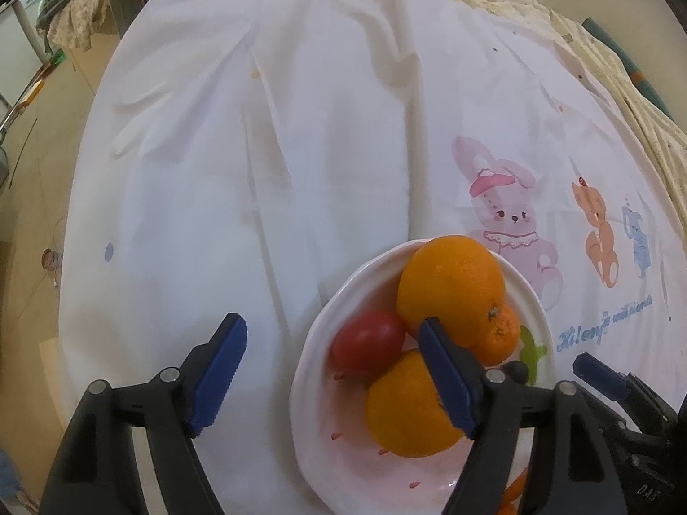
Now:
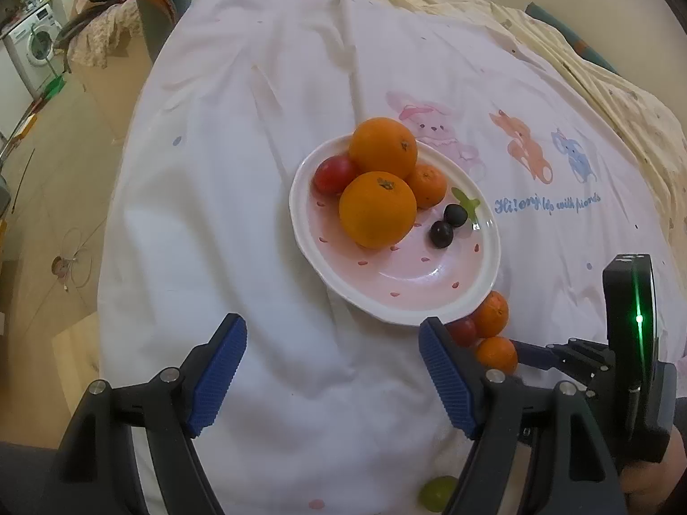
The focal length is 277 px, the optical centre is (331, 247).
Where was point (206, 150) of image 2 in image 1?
[151, 275]
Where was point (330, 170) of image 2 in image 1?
[364, 343]
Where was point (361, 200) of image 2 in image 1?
[403, 420]
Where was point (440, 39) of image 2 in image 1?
[512, 53]
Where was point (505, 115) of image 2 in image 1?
[585, 184]
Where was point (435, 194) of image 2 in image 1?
[503, 353]
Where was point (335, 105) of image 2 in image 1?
[379, 165]
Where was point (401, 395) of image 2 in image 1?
out of view
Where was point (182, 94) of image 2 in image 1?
[135, 126]
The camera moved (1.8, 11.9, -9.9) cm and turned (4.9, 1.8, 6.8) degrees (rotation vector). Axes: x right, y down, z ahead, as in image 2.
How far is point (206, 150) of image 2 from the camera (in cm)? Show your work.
In image 1: (151, 275)
Lens distortion: too large to triangulate
Estimated depth ≈ 21.1 cm
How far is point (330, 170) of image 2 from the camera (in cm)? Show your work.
In image 1: (364, 343)
Lens distortion: small
Corrected for the turn = (364, 343) rotated by (-4.9, -1.8, -6.8) degrees = (369, 366)
Parallax in y = 366 - 170 = 196 px
Pixels from centre = 366 - 247 = 119 px
Depth = (focal length × move down - pixels from centre × move ahead) / parallax = (277 × 11.9 - 119 × (-9.9)) / 196 = (3296.3 - (-1178.1)) / 196 = 4474.4 / 196 = 22.8 cm
